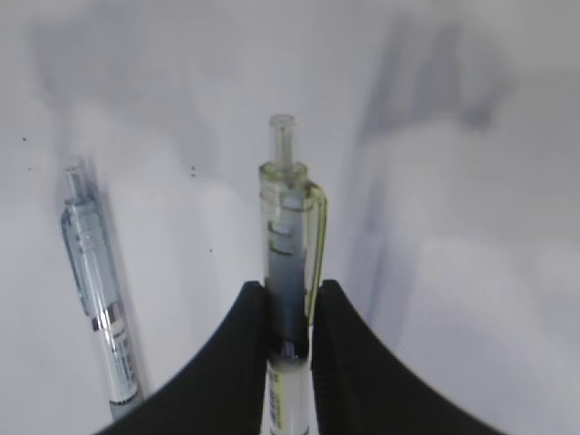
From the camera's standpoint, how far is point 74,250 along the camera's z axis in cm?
16.6

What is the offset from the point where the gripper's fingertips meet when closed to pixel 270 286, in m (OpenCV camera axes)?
(-0.004, -0.003, -0.008)

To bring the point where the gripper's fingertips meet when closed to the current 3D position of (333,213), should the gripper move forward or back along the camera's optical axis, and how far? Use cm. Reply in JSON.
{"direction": "forward", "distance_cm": 4.0}

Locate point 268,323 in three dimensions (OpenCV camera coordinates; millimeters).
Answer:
(-6, 32, 116)

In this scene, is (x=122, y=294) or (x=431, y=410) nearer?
(x=431, y=410)

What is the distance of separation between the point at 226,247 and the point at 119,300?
0.05 m

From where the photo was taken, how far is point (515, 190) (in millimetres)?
154

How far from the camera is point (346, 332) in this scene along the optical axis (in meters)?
0.09

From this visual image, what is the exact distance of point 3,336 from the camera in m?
0.19

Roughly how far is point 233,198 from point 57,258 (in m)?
0.07

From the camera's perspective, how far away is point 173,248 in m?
0.17

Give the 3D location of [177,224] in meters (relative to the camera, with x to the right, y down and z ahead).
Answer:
(-0.043, 0.009, 0.168)

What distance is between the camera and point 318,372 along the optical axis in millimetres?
104

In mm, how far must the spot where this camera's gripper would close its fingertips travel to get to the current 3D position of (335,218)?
48

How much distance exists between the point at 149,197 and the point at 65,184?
3.2cm

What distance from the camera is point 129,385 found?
180mm

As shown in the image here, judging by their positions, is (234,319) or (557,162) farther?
(557,162)

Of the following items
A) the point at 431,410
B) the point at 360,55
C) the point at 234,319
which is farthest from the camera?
the point at 360,55

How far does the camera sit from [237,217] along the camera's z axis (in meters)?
0.17

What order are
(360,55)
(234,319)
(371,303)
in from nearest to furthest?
(234,319), (360,55), (371,303)

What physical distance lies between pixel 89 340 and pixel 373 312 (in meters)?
0.12

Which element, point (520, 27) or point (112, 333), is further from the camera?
point (112, 333)

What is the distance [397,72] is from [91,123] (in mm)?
108

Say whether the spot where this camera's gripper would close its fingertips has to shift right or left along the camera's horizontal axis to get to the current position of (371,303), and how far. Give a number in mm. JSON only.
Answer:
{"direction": "right", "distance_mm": 31}

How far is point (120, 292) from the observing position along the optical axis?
17.6 cm

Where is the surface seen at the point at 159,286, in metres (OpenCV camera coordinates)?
(-0.052, 0.034, 0.176)

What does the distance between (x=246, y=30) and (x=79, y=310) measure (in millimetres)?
128
